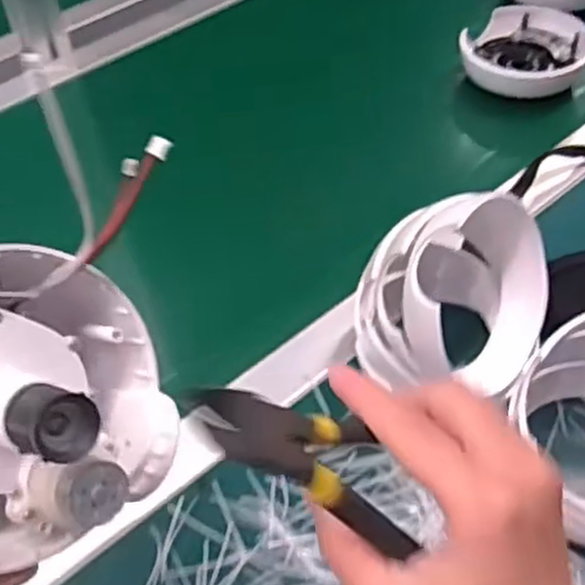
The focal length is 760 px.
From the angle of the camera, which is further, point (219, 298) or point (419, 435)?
point (219, 298)

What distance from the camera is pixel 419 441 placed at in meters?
0.254

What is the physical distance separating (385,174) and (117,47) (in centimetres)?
46.0

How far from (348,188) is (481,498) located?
94.1 centimetres

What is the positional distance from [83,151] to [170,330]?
30.8 centimetres

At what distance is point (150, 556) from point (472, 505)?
253mm

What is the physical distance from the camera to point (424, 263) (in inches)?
21.22

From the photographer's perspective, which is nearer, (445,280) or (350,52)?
(445,280)

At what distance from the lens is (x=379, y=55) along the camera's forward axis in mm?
1105

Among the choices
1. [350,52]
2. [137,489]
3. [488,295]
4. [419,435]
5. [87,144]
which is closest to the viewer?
[419,435]

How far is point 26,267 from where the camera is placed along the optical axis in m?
0.281

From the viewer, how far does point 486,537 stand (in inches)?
9.34

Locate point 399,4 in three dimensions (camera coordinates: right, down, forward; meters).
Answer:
(0.151, -0.404, 1.078)

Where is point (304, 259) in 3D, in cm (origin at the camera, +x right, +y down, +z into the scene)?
(1.8, -5.1, 116.2)

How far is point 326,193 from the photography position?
1155mm

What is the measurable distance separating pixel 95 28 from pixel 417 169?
0.521 meters

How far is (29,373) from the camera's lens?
289mm

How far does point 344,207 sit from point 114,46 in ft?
1.440

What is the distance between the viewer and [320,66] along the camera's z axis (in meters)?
1.108

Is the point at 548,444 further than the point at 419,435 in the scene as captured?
Yes

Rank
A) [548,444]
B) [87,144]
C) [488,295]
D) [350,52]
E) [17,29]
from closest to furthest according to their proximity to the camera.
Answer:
[548,444] → [488,295] → [17,29] → [87,144] → [350,52]

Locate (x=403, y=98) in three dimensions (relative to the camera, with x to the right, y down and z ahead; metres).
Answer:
(0.164, -0.285, 1.124)

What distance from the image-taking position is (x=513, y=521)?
23.7 cm
